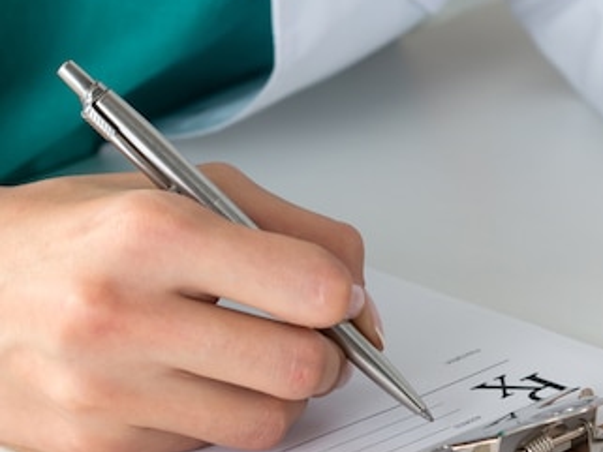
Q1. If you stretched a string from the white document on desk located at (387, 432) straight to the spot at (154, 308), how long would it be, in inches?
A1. about 3.2 inches

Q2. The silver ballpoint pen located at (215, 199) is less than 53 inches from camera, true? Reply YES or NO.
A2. YES

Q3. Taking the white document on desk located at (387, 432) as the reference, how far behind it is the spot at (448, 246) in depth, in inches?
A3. about 5.9 inches

